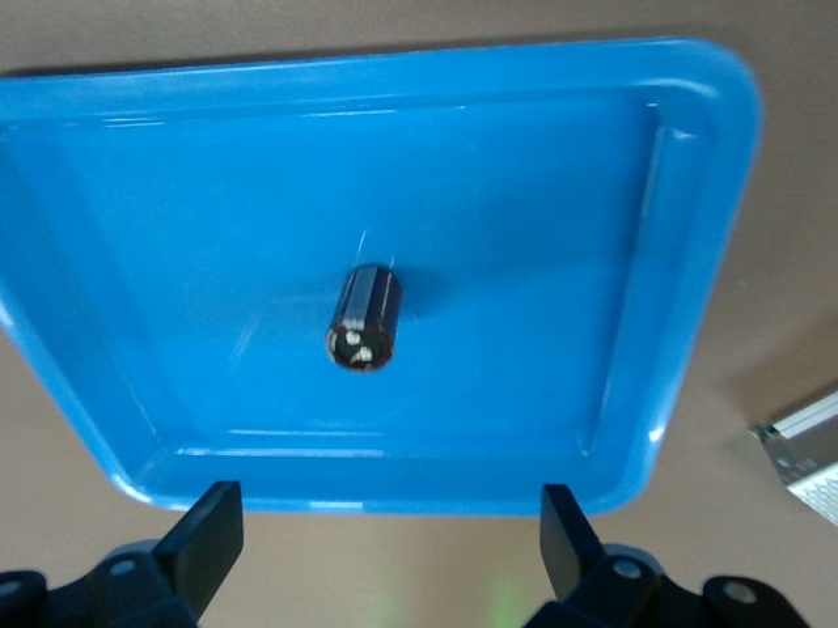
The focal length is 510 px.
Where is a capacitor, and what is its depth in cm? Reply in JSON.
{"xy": [364, 318], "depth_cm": 21.2}
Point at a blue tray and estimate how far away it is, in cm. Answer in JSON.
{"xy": [681, 262], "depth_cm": 21.4}
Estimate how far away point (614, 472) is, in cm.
30.0
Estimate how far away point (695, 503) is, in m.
0.351
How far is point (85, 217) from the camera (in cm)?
24.1
